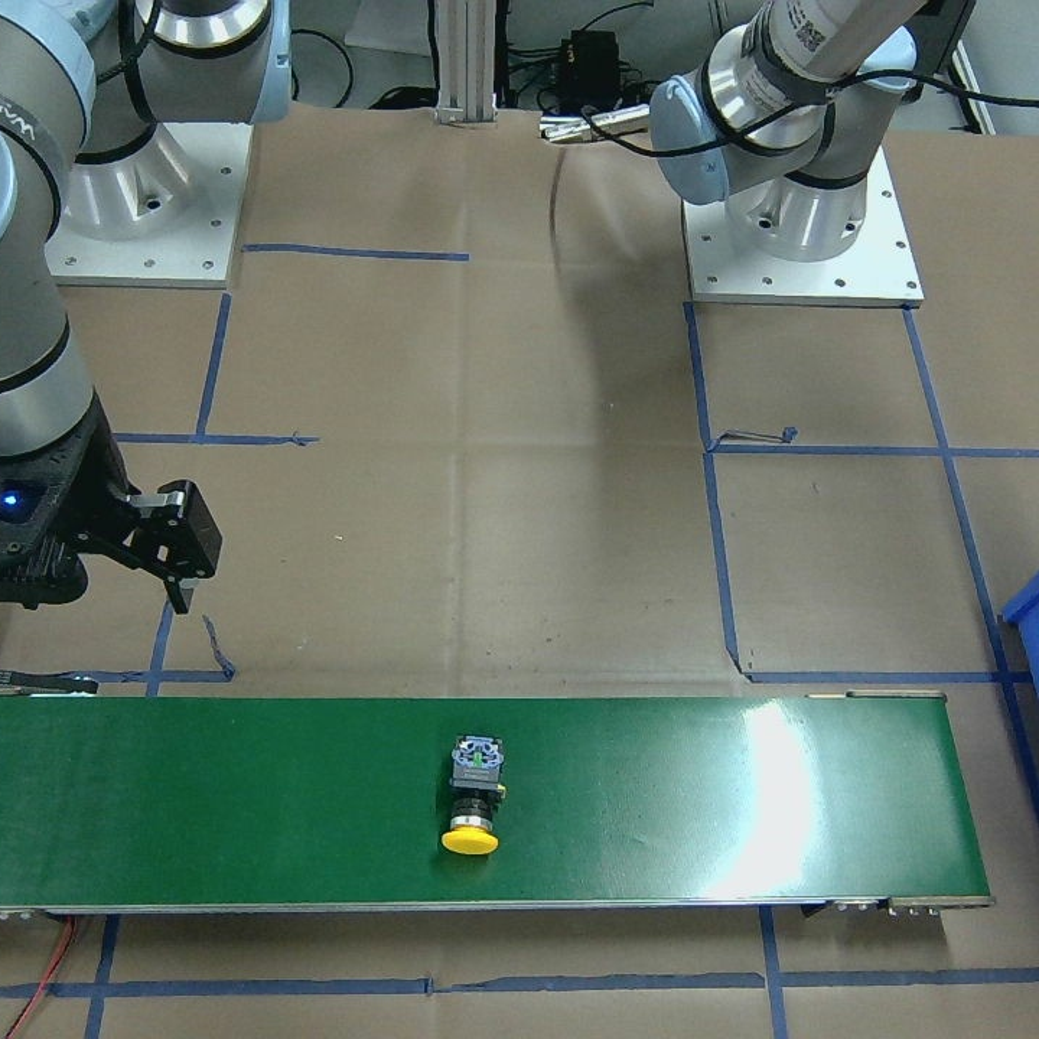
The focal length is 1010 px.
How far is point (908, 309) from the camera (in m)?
1.09
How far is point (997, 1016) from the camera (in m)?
0.74
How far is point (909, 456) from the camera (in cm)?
99.0
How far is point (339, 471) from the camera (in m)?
0.95
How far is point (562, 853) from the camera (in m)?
0.72
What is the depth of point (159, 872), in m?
0.70
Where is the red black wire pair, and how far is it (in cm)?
(71, 927), 73.6 cm
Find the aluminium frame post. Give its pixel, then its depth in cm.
(465, 29), 108.9 cm
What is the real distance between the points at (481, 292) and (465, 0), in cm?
30.4
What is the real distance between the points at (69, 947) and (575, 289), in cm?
76.5
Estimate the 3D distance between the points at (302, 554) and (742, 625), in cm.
40.0
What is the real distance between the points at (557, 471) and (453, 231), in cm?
32.8
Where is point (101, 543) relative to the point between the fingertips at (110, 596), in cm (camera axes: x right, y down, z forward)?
2.7, -3.5, -7.5
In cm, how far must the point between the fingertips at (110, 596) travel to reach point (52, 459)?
16.3
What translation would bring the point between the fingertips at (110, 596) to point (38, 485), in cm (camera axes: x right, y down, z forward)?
3.0, -6.3, -15.2
